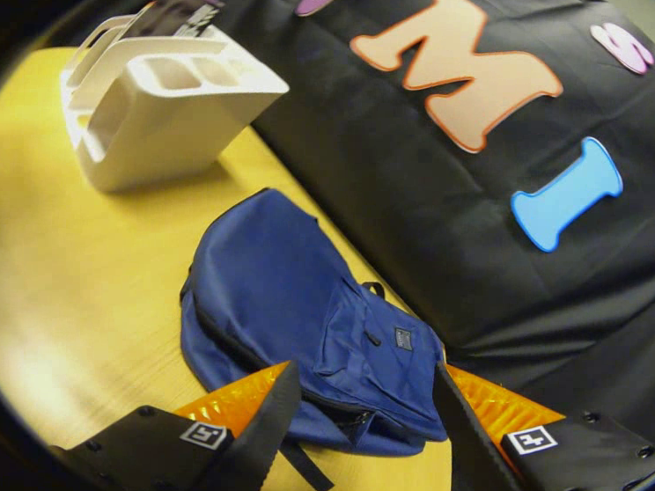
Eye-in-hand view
### is the point at (499, 350) behind the point at (292, 253) depth-wise
True or false?
true

### Judge whether the point at (504, 341) lies more than 20cm away from the camera. True or false?
true

### depth from camera for the point at (209, 158)
[centimetres] Just the number.
35.0

